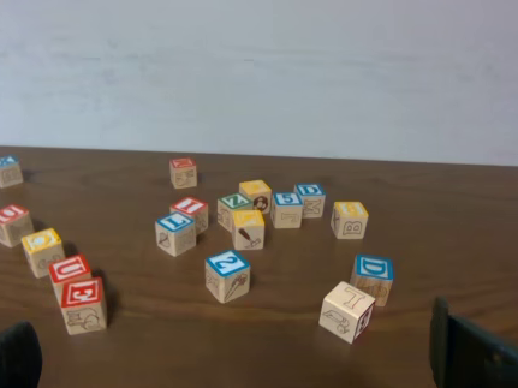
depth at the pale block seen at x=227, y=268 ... 13.2 in
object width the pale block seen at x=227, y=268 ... 1.5 in
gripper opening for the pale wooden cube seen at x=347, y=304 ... 1.5 in
